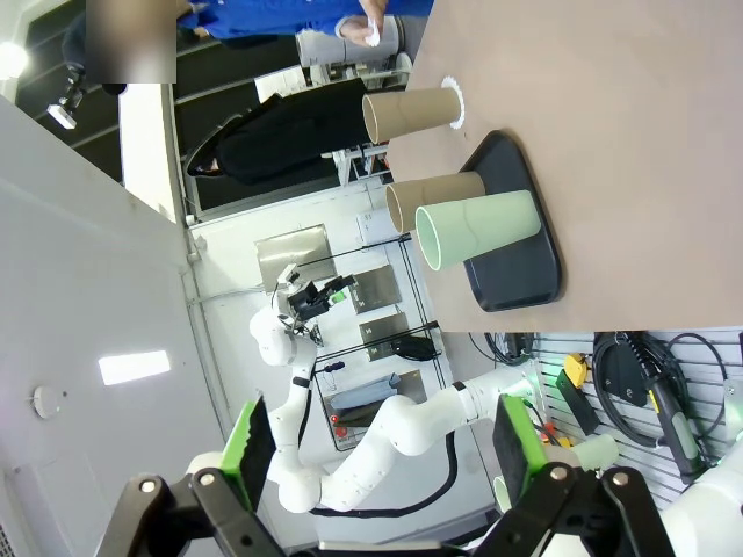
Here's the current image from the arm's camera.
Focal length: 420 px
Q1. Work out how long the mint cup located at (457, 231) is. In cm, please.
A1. Roughly 16.8 cm

